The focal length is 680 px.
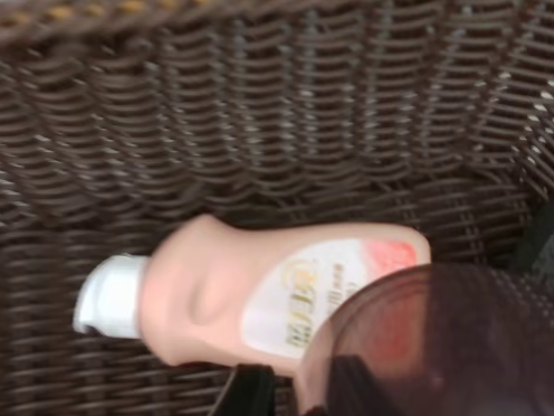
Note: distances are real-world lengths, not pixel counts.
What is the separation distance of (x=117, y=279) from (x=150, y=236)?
36mm

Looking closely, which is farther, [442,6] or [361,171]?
[361,171]

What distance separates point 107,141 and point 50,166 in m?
0.03

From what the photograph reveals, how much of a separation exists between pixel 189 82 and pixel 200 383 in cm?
10.7

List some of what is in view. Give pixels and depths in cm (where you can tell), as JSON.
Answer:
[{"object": "pink bottle", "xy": [278, 296], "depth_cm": 21.7}, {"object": "mauve cup", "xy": [479, 378]}]

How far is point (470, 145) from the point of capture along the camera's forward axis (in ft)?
0.86

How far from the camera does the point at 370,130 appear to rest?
252 mm

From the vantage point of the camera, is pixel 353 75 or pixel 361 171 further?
pixel 361 171

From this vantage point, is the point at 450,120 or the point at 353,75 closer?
the point at 353,75

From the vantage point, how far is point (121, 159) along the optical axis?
0.814 feet

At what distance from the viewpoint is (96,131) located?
0.23 m

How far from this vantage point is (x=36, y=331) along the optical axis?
248 mm

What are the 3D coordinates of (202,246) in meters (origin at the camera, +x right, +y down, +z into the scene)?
(-0.025, 0.013, 0.226)

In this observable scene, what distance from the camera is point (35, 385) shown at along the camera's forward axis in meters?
0.24

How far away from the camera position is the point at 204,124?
23.8 cm

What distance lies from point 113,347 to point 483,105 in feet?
0.53

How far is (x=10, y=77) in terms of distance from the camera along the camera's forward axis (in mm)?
209

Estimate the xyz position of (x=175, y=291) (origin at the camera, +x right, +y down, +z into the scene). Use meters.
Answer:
(-0.033, 0.027, 0.219)
